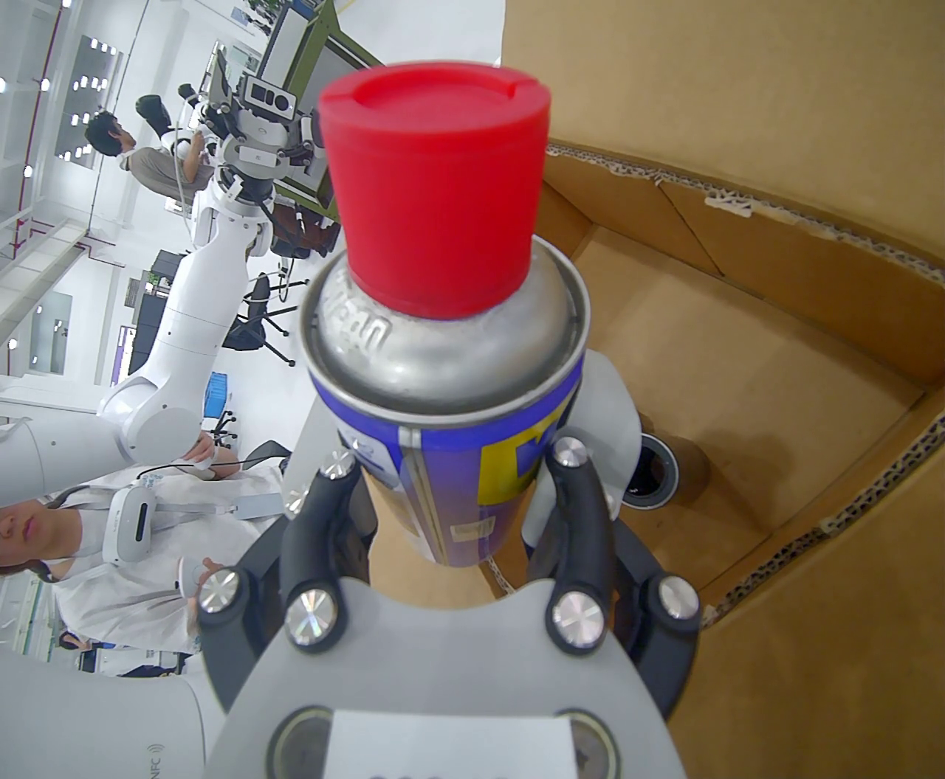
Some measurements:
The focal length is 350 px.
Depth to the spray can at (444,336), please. roughly 6.4 cm
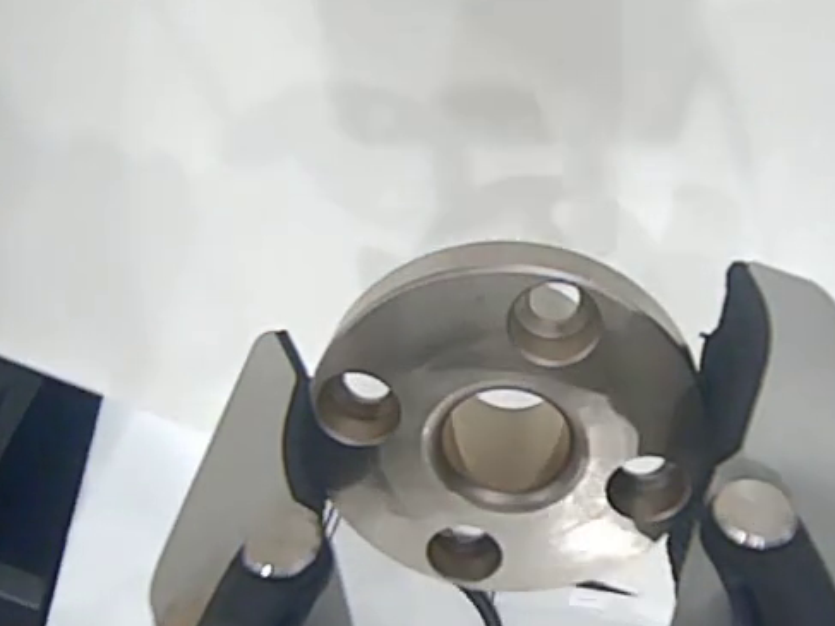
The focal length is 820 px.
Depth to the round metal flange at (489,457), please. roughly 12.0 cm
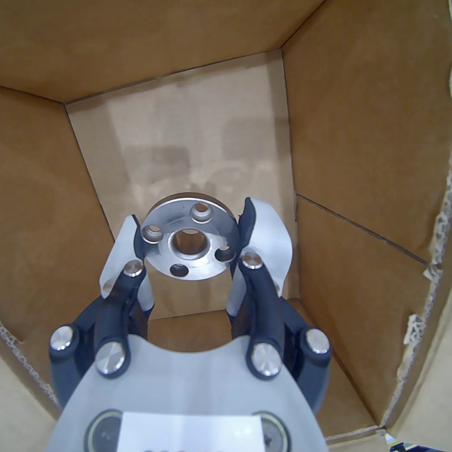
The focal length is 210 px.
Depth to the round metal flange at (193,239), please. roughly 11.5 cm
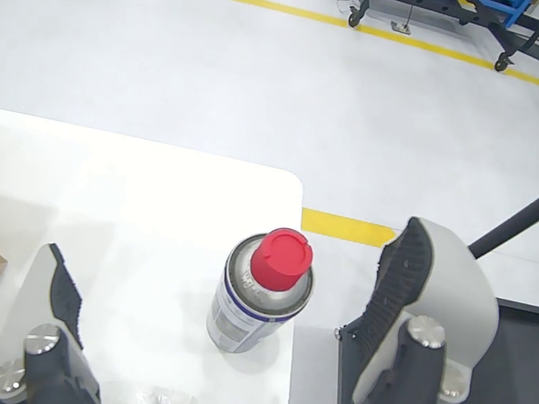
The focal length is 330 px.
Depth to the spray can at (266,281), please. roughly 21.1 cm
